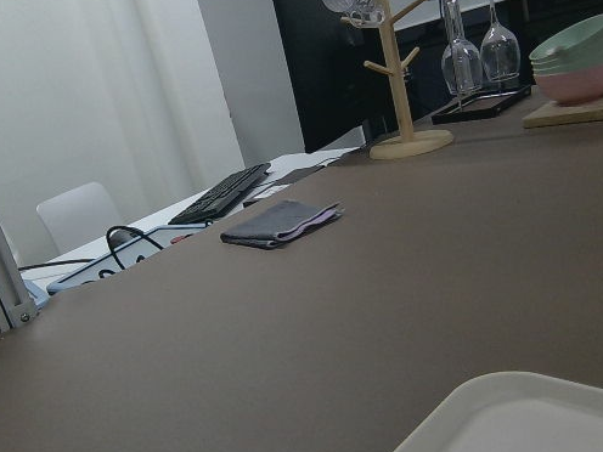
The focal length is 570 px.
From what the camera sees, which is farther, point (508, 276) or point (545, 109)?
point (545, 109)

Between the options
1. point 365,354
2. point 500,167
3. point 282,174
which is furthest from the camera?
point 282,174

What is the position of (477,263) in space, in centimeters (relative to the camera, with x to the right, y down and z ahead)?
(15.1, 3.2, 49.4)

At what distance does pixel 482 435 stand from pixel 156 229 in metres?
1.04

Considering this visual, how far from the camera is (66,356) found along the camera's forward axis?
522 millimetres

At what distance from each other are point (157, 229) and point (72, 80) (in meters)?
1.68

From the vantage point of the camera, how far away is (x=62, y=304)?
671 millimetres

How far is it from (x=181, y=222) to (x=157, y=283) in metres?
0.67

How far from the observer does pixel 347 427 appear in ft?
1.08

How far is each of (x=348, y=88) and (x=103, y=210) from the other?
59.12 inches

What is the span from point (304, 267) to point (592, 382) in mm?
316

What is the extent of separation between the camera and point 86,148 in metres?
2.65

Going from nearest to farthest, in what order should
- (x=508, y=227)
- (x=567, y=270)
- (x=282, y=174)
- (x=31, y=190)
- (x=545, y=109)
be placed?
(x=567, y=270), (x=508, y=227), (x=545, y=109), (x=282, y=174), (x=31, y=190)

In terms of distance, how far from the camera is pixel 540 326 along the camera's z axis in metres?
0.38

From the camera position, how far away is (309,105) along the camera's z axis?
1062 mm

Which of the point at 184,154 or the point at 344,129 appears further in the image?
the point at 184,154

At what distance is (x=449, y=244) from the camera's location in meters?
0.55

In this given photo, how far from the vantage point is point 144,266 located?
73.8 cm

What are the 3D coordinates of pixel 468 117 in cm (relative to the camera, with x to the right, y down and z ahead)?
(32.9, -21.5, 112.7)

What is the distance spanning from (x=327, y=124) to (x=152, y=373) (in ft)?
2.49

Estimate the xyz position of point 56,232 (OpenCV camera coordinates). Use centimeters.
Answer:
(-95.6, 2.6, 217.2)

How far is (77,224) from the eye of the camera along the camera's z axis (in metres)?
2.24
